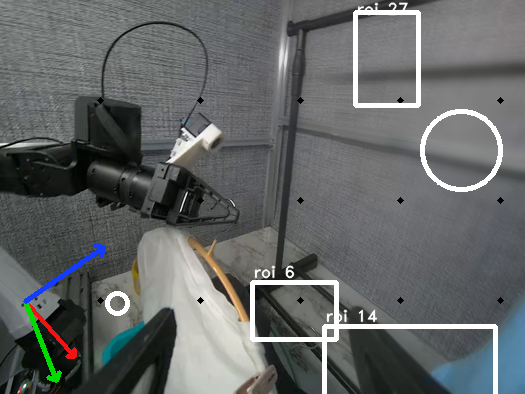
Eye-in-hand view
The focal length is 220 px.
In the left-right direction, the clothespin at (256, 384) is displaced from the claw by 0.7 centimeters left.
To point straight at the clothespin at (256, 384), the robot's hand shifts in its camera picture down.
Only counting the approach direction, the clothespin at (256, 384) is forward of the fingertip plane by 4.3 centimeters.
